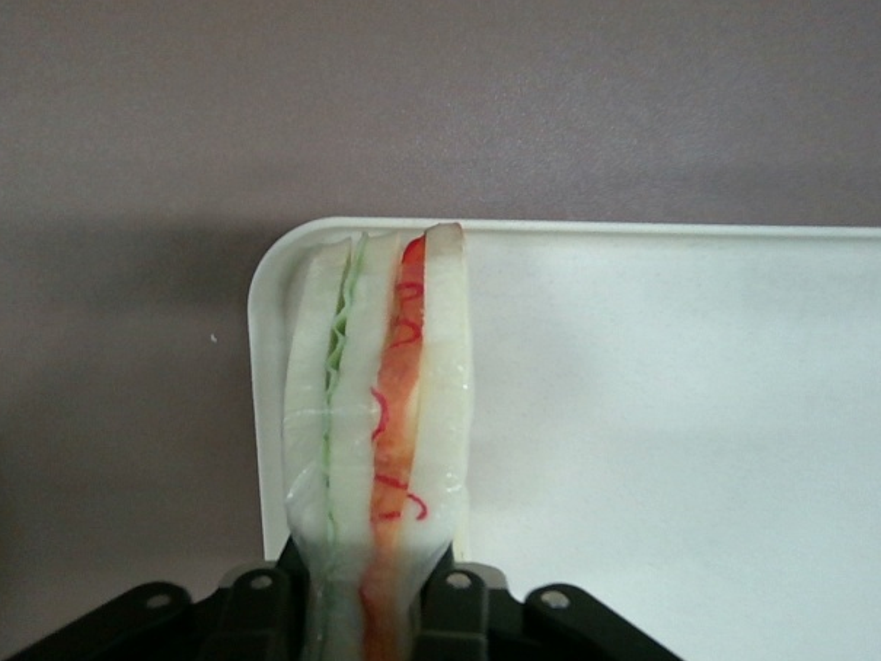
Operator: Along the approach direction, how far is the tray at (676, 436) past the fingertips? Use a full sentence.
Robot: The forward offset of the tray at (676, 436) from the gripper's fingertips along the approach axis is 6.3 centimetres.
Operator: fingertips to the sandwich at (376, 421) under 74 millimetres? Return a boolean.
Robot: true
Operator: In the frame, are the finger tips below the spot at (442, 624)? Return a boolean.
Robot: False.
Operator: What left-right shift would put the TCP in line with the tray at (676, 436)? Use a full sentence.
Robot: For the fingers to line up with the tray at (676, 436), the hand should shift 11.5 centimetres right.
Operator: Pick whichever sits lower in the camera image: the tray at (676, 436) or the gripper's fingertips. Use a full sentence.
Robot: In the camera image, the gripper's fingertips appear lower than the tray at (676, 436).
